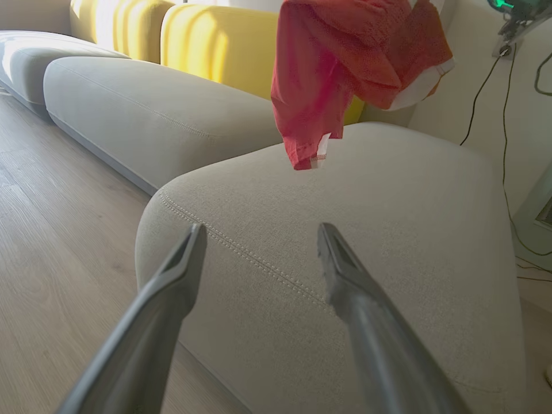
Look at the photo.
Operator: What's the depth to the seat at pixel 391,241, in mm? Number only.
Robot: 394
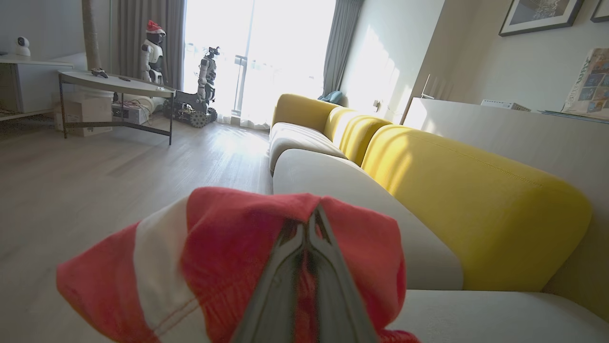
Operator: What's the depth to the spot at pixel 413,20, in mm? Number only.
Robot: 2123
